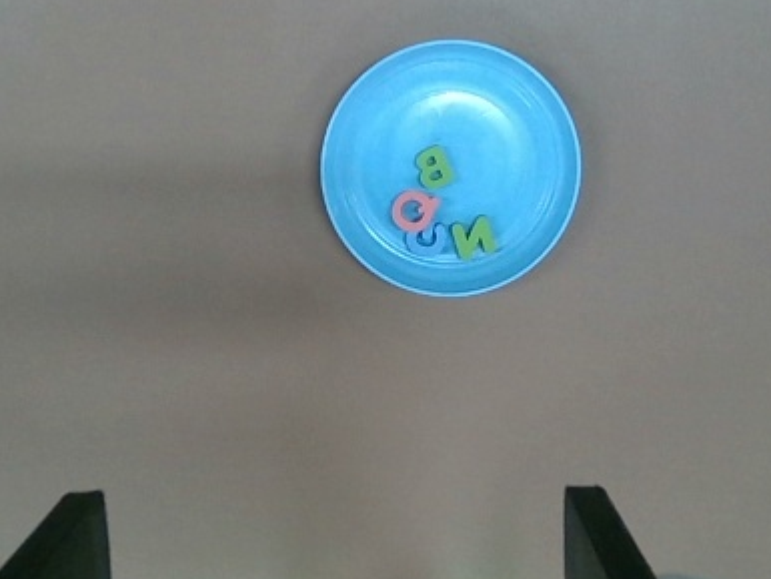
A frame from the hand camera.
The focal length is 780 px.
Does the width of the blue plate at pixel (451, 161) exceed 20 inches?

no

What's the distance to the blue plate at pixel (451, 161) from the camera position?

23.9 inches

